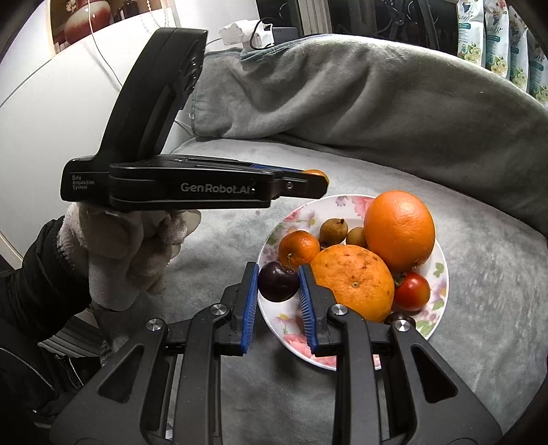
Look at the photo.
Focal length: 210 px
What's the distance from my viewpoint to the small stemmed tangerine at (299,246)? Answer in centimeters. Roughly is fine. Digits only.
17
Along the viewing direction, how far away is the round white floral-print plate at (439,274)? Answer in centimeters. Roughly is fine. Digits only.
14
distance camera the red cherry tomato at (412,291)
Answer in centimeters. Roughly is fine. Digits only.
13
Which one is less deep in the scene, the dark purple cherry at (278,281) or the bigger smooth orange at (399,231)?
dark purple cherry
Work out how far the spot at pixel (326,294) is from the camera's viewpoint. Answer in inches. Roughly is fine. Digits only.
4
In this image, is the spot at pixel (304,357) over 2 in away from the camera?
yep
